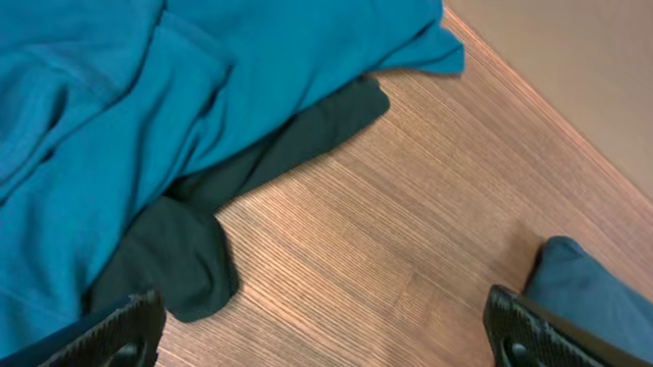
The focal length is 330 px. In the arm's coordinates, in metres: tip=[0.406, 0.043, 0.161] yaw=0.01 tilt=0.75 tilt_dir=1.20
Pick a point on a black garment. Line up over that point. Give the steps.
Black garment: pixel (170, 258)
Spot straight below the gripper: (250, 275)
Offset right in the image ≈ -0.055 m
Offset up in the image ≈ 0.012 m
Image right, in the arm's axes = (cos(yaw), sin(yaw)) = (cos(0.01), sin(0.01)) = (1.000, 0.010)
Image up, in the arm's axes = (-sin(yaw), cos(yaw)) = (-0.010, 1.000)
Move = offset right · image right + offset up · image up = -0.055 · (1.000, 0.010) + 0.012 · (-0.010, 1.000) = (-0.055, 0.011) m
Target = tip + move = (0.406, 0.043) + (-0.055, 0.011) = (0.351, 0.054) m
Distance to move = √((-0.055)² + 0.011²) = 0.056 m
Already lined up (within 0.02 m)? 0.056 ≥ 0.02, so no
